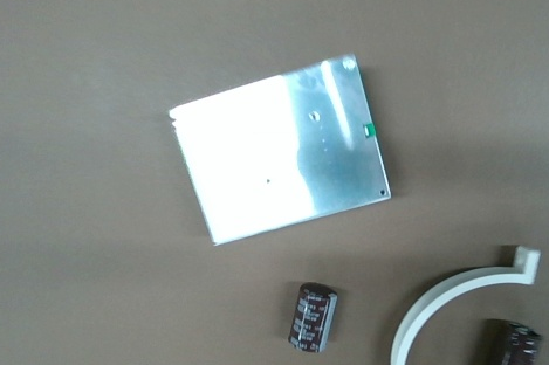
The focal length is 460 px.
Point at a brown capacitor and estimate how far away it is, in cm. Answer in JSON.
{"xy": [513, 356], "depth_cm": 34.1}
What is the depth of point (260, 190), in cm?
31.7
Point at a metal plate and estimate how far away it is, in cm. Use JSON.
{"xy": [281, 149], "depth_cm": 31.0}
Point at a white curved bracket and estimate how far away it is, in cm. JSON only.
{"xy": [453, 287], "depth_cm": 33.7}
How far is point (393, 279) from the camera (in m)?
0.362
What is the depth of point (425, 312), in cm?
34.0
